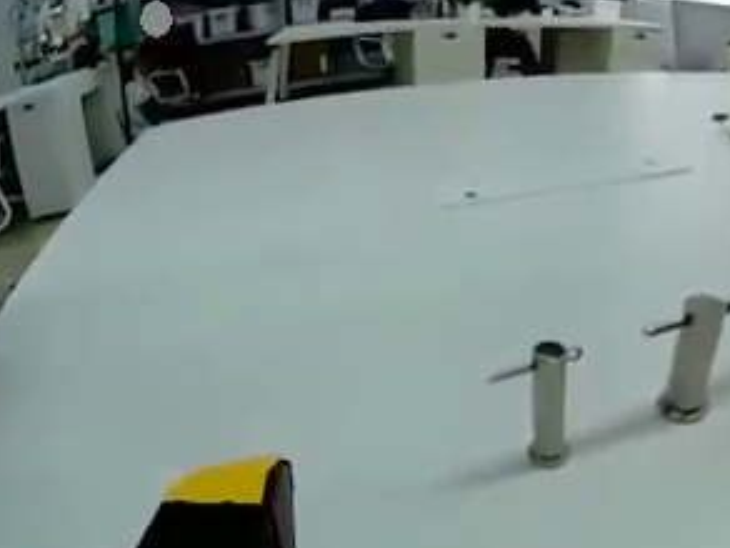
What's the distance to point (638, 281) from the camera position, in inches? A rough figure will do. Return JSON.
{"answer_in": 13}

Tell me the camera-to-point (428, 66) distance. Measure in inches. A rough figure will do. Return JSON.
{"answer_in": 109}

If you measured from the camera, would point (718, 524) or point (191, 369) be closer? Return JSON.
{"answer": "point (718, 524)"}

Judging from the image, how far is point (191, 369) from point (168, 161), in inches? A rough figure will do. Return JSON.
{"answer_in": 20}

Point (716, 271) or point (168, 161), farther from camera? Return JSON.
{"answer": "point (168, 161)"}

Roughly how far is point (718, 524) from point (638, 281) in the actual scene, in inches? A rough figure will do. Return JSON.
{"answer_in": 8}

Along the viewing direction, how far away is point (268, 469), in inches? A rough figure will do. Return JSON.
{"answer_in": 4}

